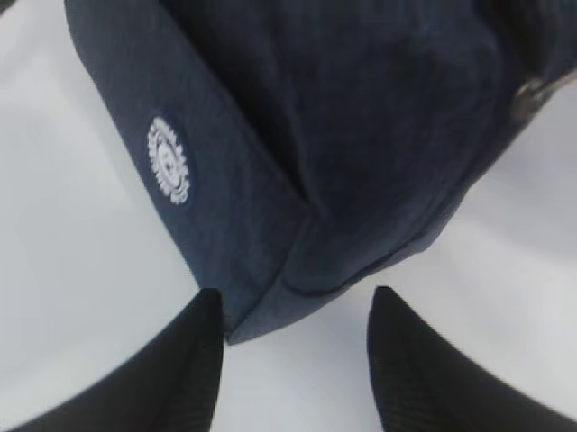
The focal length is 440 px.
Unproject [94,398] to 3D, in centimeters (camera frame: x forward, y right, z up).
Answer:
(7.0, -3.0, -3.1)

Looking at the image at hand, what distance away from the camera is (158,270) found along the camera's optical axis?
27.1cm

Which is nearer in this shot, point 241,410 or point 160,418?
point 160,418

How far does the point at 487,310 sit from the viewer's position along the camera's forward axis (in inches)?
10.61

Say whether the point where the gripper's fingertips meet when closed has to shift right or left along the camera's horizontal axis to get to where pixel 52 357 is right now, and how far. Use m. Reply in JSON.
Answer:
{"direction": "left", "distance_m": 0.135}

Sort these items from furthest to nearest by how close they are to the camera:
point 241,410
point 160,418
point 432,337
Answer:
point 241,410 > point 432,337 > point 160,418

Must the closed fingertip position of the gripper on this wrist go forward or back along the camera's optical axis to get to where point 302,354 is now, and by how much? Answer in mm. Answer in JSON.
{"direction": "forward", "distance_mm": 137}

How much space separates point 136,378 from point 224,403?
19.1cm

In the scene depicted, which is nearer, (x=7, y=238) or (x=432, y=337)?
(x=432, y=337)

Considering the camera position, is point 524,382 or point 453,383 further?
point 524,382

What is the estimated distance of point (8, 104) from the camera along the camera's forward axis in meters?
0.31

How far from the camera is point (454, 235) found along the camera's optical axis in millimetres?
285

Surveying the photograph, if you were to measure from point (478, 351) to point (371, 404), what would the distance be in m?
0.07

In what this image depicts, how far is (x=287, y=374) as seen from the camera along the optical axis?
0.25 meters

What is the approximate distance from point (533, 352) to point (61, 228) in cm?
29.4

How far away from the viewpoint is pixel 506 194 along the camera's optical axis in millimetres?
296

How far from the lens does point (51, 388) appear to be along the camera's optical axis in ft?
0.81

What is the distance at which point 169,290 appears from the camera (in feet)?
0.88

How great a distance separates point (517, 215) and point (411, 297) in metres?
0.09

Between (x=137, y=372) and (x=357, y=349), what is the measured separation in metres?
0.20

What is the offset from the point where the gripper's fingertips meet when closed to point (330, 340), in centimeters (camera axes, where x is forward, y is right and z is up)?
(14.0, 2.2, -5.0)

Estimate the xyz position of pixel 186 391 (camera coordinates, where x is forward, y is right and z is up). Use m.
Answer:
(0.081, -0.019, -0.035)

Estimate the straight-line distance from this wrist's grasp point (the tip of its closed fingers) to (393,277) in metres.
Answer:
0.17

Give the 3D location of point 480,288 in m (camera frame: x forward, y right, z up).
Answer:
(0.274, 0.118, -0.053)

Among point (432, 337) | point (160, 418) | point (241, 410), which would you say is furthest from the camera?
point (241, 410)

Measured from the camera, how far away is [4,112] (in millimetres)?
305

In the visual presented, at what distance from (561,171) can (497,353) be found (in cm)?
13.3
